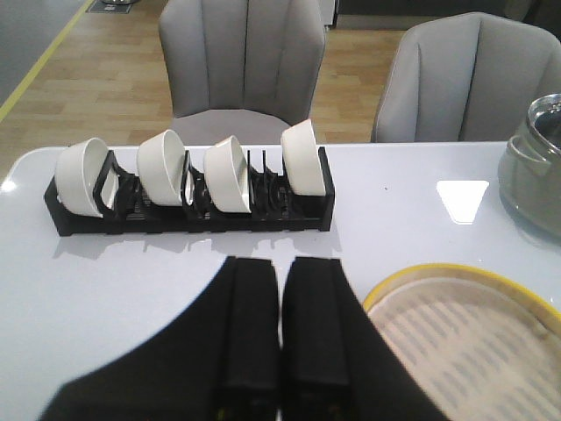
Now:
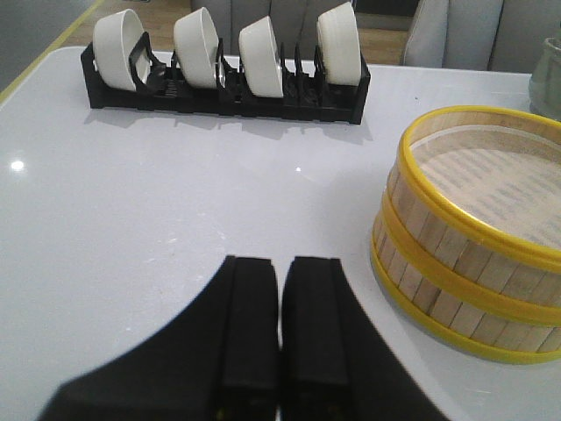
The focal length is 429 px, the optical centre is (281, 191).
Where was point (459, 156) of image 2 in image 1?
[416, 316]
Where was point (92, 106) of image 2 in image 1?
[60, 234]
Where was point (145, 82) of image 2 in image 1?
[111, 205]
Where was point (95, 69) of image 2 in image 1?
[60, 202]
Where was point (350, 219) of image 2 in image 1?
hidden
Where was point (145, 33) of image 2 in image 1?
[110, 151]
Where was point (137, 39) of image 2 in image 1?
[101, 165]
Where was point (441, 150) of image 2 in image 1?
[400, 308]
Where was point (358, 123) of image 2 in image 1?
[328, 229]
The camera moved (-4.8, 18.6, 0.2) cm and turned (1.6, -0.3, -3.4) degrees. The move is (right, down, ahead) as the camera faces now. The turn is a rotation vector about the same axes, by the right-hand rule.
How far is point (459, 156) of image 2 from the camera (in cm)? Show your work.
In image 1: (416, 316)
Lens distortion: small
Corrected for the turn = (416, 316) rotated by (-1.6, 0.3, 3.4) degrees = (412, 337)
Parallax in y = 337 − 156 = 181 px
Pixels from centre = 337 − 191 = 146 px
Depth = (focal length × move down − pixels from centre × move ahead) / parallax = (429 × 18.6 − 146 × 0.2) / 181 = (7979.4 − 29.2) / 181 = 7950.2 / 181 = 43.9 cm
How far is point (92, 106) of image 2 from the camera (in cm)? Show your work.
In image 1: (60, 234)
Lens distortion: small
Corrected for the turn = (60, 234) rotated by (-1.6, 0.3, 3.4) degrees = (60, 233)
Parallax in y = 233 − 106 = 127 px
Pixels from centre = 233 − 191 = 42 px
Depth = (focal length × move down − pixels from centre × move ahead) / parallax = (429 × 18.6 − 42 × 0.2) / 127 = (7979.4 − 8.4) / 127 = 7971 / 127 = 62.8 cm
